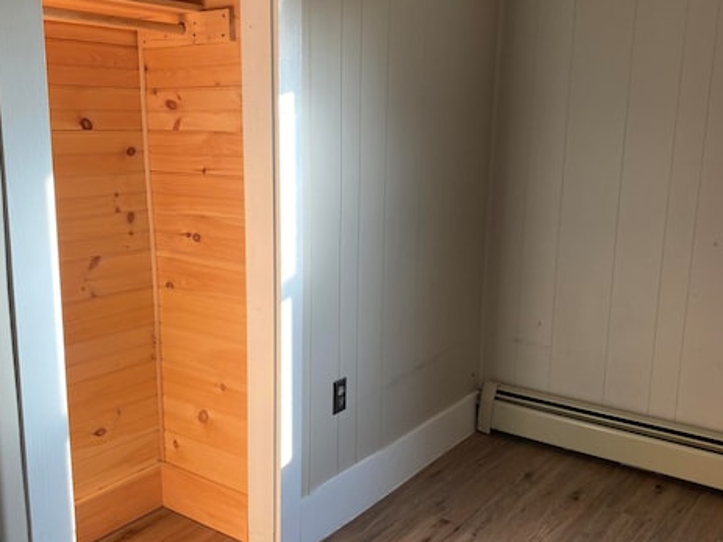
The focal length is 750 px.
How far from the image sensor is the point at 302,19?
2.03 m

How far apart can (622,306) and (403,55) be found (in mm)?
1273

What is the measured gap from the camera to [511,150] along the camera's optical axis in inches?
120

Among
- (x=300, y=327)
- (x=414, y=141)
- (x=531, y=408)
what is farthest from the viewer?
(x=531, y=408)

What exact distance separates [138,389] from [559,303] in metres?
1.65

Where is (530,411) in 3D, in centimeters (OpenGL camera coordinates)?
(70, -58, -313)

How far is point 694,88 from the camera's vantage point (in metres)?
2.63

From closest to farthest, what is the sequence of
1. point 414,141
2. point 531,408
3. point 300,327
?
point 300,327 < point 414,141 < point 531,408

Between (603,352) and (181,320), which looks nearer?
(181,320)

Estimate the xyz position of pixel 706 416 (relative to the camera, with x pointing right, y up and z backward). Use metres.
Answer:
(1.27, -0.53, -2.78)

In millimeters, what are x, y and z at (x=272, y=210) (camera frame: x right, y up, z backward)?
(-243, 166, -2060)

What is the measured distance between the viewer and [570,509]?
2.62 metres

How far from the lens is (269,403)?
2.17m

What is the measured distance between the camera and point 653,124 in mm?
2728

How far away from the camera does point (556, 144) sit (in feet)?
9.65

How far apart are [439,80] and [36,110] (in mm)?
1564

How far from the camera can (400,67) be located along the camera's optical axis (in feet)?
8.09

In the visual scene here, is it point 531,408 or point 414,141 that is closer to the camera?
point 414,141

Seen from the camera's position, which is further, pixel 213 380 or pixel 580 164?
pixel 580 164

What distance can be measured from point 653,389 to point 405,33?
5.31 feet

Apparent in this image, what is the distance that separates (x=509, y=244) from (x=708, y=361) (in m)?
0.86

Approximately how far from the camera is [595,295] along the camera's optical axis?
2.95m

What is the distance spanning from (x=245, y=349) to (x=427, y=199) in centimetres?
87
